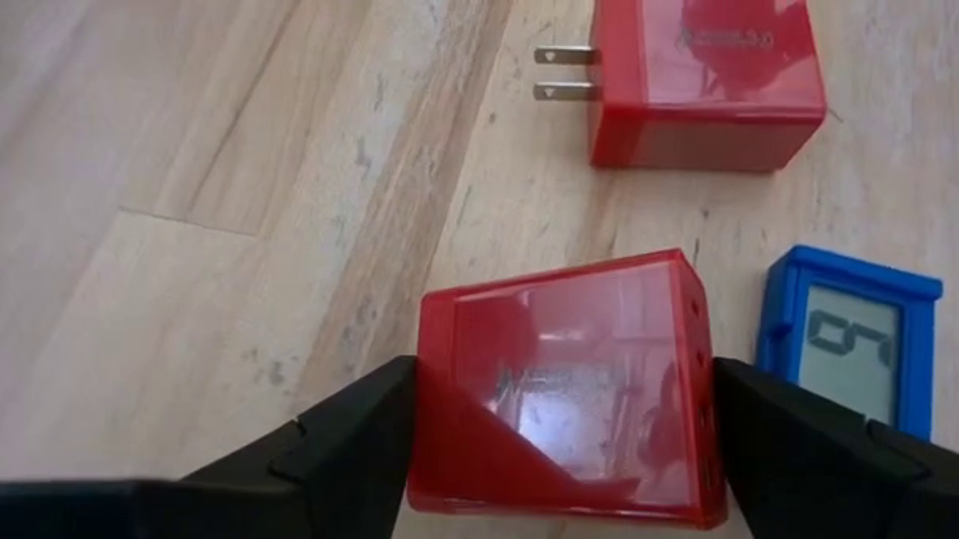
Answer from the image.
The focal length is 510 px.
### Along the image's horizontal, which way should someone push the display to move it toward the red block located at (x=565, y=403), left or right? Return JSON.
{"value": "left"}

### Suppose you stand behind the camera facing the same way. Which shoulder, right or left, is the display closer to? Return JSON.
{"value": "right"}

